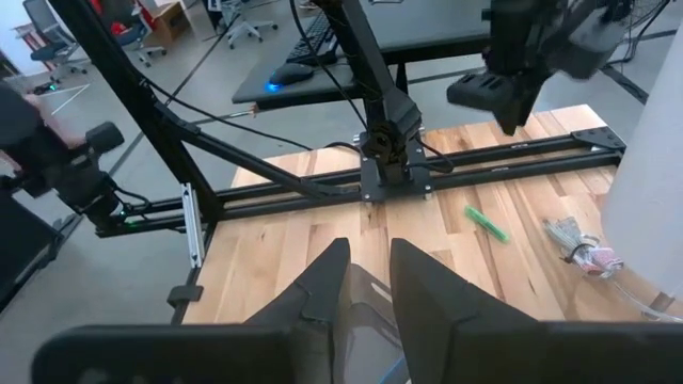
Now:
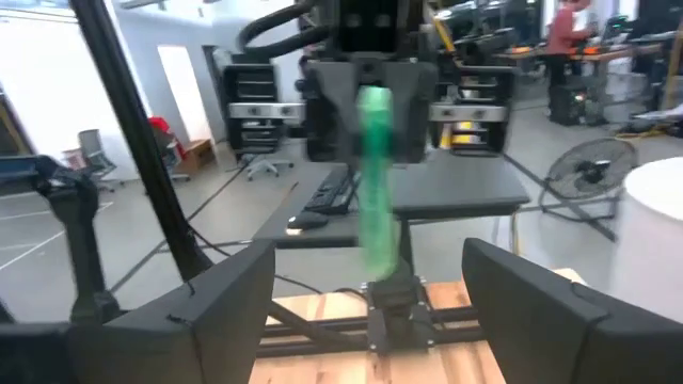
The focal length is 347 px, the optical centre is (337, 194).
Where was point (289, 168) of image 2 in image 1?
[273, 29]
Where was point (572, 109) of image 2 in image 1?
out of view
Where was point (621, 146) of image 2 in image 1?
out of view
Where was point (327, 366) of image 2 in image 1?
[320, 219]
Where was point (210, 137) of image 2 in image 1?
[180, 1]
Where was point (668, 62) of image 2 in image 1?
out of view
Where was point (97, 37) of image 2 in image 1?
out of view
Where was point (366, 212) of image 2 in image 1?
moved
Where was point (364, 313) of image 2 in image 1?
[357, 164]
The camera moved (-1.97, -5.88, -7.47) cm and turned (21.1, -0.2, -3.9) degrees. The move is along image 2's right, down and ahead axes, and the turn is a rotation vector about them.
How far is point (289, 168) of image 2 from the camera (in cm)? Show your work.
Match in image 1: (273, 29)
Lens distortion: small
Corrected for the turn = (273, 29) rotated by (-21.1, 0.2, 3.9) degrees = (287, 164)
Parallax in y = 164 - 168 = -4 px, too small to triangulate
Estimated depth ≈ 500.2 cm
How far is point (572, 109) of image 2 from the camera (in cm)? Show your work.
Match in image 1: out of view, so can't triangulate
Estimated depth ≈ 446.0 cm
